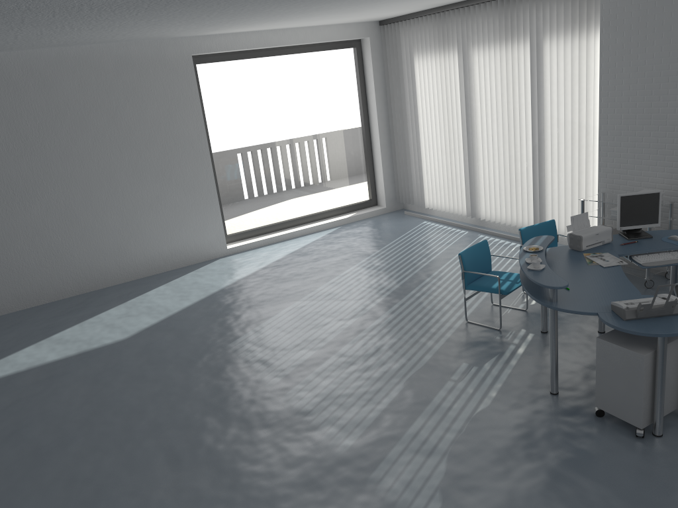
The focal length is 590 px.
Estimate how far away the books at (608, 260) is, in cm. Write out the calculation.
Edge pixels: (584, 254), (627, 263)
Actual span ≈ 36.4 cm
Span in pixels = √((627 - 584)² + (263 - 254)²) = 44 px
Distance from the camera = focal length × actual span / span in pixels = 590 × 36.4 / 44 = 488.1 cm
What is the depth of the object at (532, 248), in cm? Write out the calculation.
Edge pixels: (522, 249), (543, 248)
Actual span ≈ 16.9 cm
Span in pixels = √((543 - 522)² + (249 - 248)²) = 21 px
Distance from the camera = focal length × actual span / span in pixels = 590 × 16.9 / 21 = 474.8 cm
